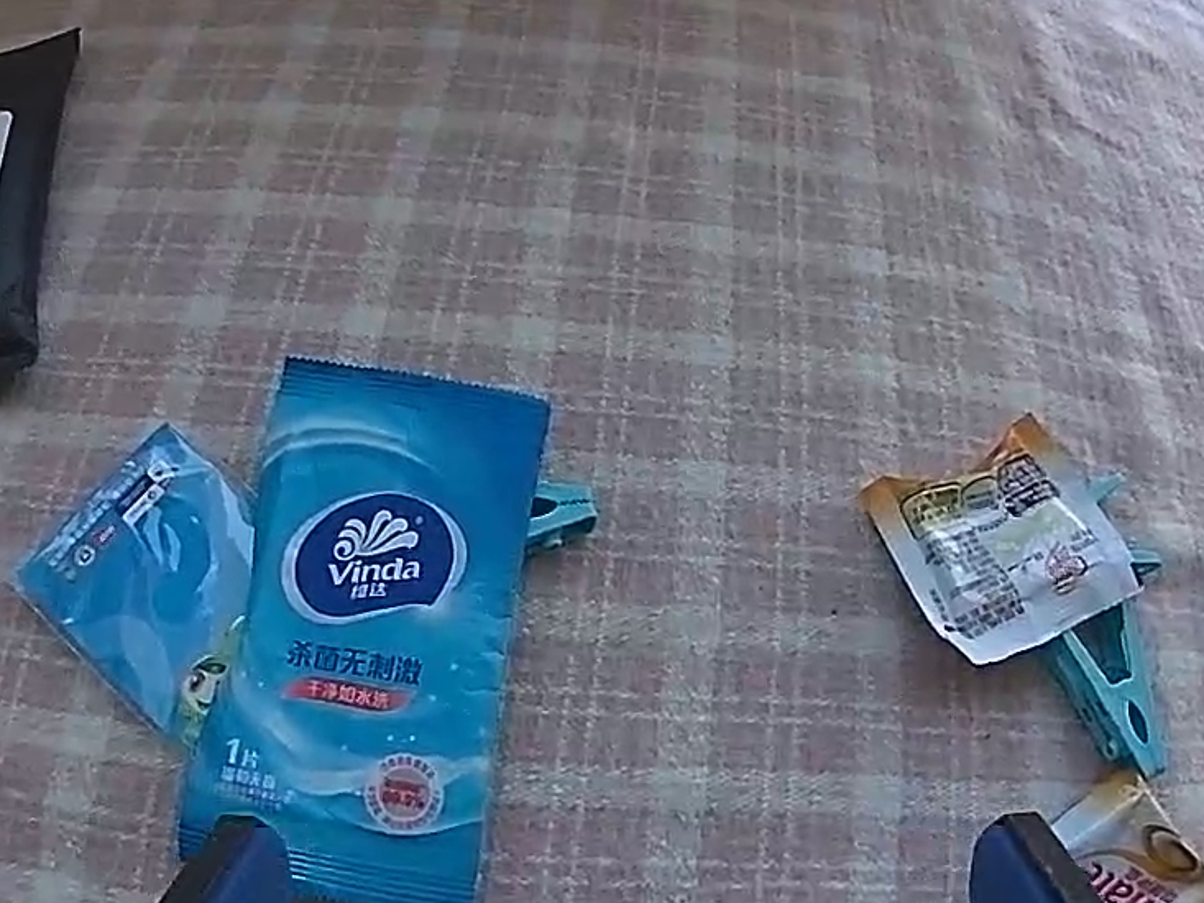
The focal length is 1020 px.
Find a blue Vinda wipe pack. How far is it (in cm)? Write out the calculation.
Position in the image: (373, 632)
Endpoints: (245, 617), (508, 660)
Apparent size = √((508 - 245)² + (660 - 617)²) = 266 px
Physical size ≈ 6.0 cm
Depth = focal length × physical size / apparent size = 1020 × 6.0 / 266 = 23.0 cm
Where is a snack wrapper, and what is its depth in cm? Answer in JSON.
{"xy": [1001, 552], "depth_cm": 24.8}
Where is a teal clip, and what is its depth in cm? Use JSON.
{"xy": [1117, 692], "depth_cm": 24.1}
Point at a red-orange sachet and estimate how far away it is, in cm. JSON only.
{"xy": [1157, 866], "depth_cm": 22.6}
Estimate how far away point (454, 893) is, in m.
0.207
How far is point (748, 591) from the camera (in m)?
0.250
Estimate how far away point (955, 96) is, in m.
0.336
